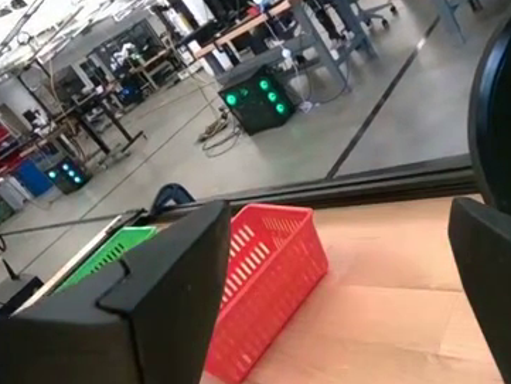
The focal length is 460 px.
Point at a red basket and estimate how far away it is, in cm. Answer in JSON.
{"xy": [278, 257], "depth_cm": 36.3}
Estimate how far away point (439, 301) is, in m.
0.31
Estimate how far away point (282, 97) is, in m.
3.79
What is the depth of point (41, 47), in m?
4.91
